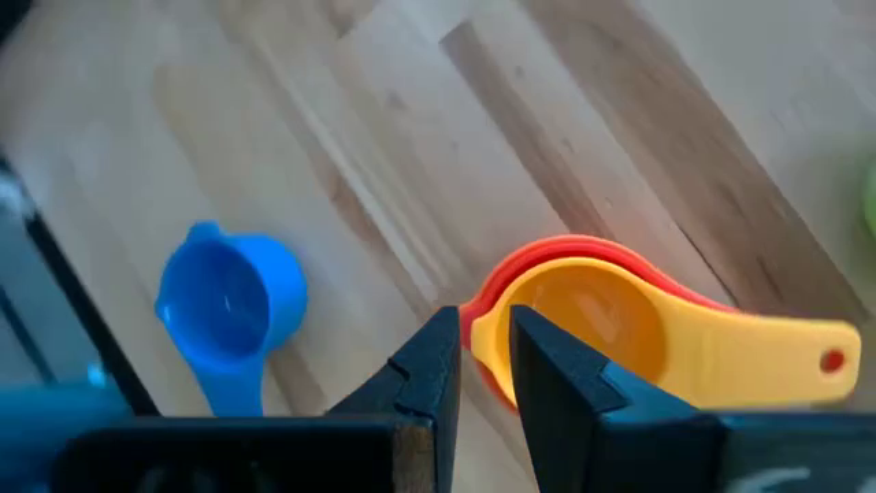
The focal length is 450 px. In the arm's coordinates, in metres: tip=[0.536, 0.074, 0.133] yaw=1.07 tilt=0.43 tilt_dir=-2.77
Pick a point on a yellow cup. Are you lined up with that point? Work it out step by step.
Yellow cup: at (657, 329)
Going straight down, the gripper lands at: (534, 279)
Gap right in the image: about 0.046 m
Gap up in the image: about -0.018 m
Image right, in the arm's axes = (cos(yaw), sin(yaw)) = (cos(1.07), sin(1.07)) = (0.480, 0.877)
Image up, in the arm's axes = (-sin(yaw), cos(yaw)) = (-0.877, 0.480)
Move = gap right * image right + gap up * image up = 0.046 * (0.480, 0.877) + (-0.018) * (-0.877, 0.480) = (0.038, 0.032) m
Goal = tip + move = (0.536, 0.074) + (0.038, 0.032) = (0.574, 0.106) m
Length of the move = sqrt(0.038^2 + 0.032^2) = 0.050 m
Lined up (within 0.02 m)? 0.050 >= 0.02, so no
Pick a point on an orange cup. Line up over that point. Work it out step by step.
Orange cup: at (509, 280)
Going straight down, the gripper lands at: (534, 279)
Gap right in the image: about -0.011 m
Gap up in the image: about -0.001 m
Image right, in the arm's axes = (cos(yaw), sin(yaw)) = (cos(1.07), sin(1.07)) = (0.480, 0.877)
Image up, in the arm's axes = (-sin(yaw), cos(yaw)) = (-0.877, 0.480)
Move = gap right * image right + gap up * image up = -0.011 * (0.480, 0.877) + (-0.001) * (-0.877, 0.480) = (-0.004, -0.010) m
Goal = tip + move = (0.536, 0.074) + (-0.004, -0.010) = (0.532, 0.064) m
Length of the move = sqrt((-0.004)^2 + (-0.010)^2) = 0.011 m
Lined up to begin with (within 0.02 m)? 0.011 < 0.02, so yes
